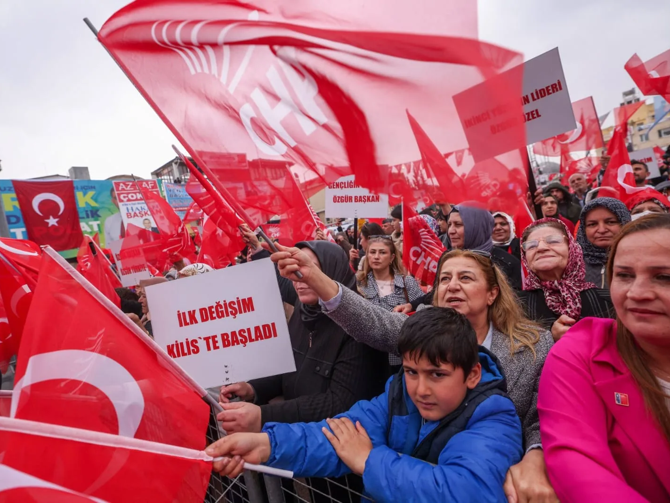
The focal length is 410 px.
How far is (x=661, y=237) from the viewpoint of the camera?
1.23 metres

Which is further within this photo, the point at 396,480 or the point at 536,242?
the point at 536,242

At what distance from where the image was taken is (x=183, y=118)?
2301 millimetres

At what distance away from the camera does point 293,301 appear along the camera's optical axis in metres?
3.50

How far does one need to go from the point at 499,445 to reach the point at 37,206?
10.6 m

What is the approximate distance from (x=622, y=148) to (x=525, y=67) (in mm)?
3145

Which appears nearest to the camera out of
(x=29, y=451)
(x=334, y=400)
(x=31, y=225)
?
(x=29, y=451)

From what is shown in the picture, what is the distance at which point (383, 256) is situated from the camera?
14.4 feet

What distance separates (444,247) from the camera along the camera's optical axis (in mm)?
5151

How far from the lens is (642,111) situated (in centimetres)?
4586

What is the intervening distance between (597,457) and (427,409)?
55 centimetres

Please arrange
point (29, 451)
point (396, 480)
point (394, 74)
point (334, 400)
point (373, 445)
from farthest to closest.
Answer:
1. point (394, 74)
2. point (334, 400)
3. point (373, 445)
4. point (396, 480)
5. point (29, 451)

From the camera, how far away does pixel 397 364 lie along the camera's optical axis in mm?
2429

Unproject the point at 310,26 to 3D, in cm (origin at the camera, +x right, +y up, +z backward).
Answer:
(-14, 133, -244)

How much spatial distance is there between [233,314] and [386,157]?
4.48 ft

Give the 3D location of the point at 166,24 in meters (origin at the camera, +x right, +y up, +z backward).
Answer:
(-0.94, 1.27, -2.30)

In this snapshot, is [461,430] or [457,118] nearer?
[461,430]

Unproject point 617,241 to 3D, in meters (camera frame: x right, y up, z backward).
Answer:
(0.94, 0.03, -1.39)

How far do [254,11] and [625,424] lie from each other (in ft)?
8.50

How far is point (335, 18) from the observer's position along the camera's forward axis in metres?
2.42

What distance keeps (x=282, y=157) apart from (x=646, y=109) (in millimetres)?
59149

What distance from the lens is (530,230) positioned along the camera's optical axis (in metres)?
2.74

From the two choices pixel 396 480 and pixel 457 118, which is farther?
pixel 457 118
